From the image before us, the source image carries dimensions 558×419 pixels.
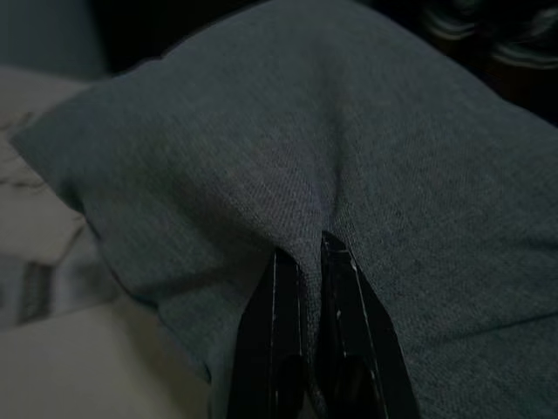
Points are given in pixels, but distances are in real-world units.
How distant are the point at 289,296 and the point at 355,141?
6.3 centimetres

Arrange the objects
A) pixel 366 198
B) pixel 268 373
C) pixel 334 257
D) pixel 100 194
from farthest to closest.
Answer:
pixel 100 194 > pixel 366 198 > pixel 334 257 > pixel 268 373

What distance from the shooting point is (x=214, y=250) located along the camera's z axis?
0.11 m

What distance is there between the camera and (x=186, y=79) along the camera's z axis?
139mm

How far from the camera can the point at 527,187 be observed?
115 millimetres

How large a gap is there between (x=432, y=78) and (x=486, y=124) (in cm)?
2.6

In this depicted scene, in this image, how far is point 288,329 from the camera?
6.9 cm

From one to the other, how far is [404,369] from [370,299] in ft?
0.05

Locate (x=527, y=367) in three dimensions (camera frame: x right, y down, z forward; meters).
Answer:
(0.066, 0.043, 0.095)

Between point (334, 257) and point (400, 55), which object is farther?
point (400, 55)

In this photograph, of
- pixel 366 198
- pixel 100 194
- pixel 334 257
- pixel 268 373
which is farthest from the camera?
pixel 100 194

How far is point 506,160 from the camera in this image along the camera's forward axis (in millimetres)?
118

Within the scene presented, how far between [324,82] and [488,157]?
6.3 centimetres

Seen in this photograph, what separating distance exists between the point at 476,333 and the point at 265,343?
2.57 inches

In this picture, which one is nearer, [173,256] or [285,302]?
[285,302]

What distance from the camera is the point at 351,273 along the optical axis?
0.08m

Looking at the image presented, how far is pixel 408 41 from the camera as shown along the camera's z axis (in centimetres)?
14.6

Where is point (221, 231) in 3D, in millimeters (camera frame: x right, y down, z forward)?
(-18, 7, 107)

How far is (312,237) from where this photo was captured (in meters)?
0.09

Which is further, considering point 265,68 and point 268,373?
point 265,68

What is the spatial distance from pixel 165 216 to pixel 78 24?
1.07 m

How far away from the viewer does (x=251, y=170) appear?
10.2 cm

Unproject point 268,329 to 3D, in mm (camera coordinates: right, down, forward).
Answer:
(-2, 24, 70)
